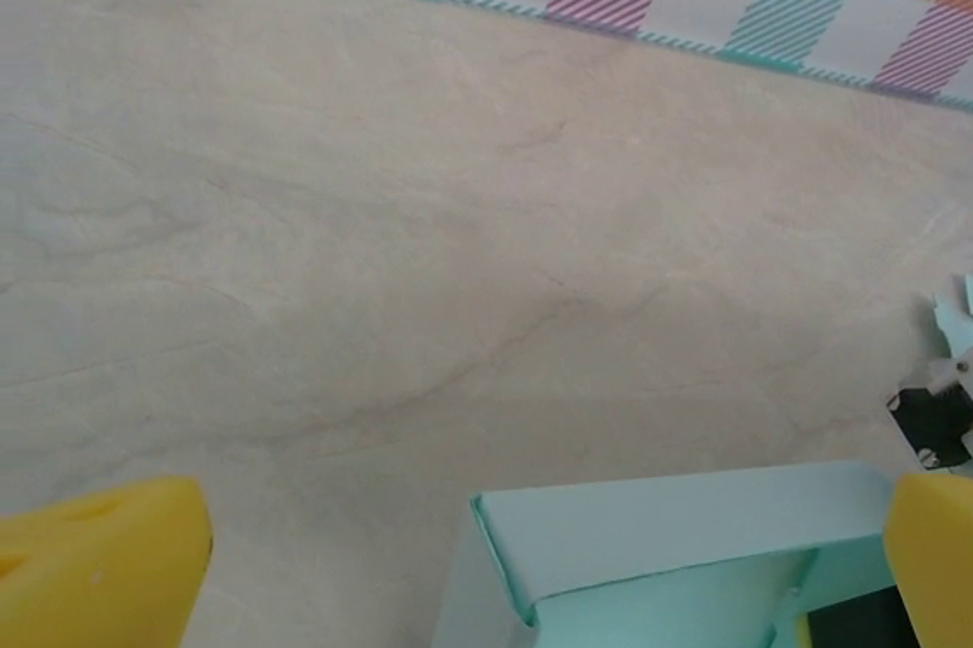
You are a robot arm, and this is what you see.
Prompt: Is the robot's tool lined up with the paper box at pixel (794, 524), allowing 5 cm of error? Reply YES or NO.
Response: NO.

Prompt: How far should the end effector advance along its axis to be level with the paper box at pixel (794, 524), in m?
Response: 0.075 m.

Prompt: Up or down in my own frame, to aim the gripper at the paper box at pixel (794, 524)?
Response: Down.

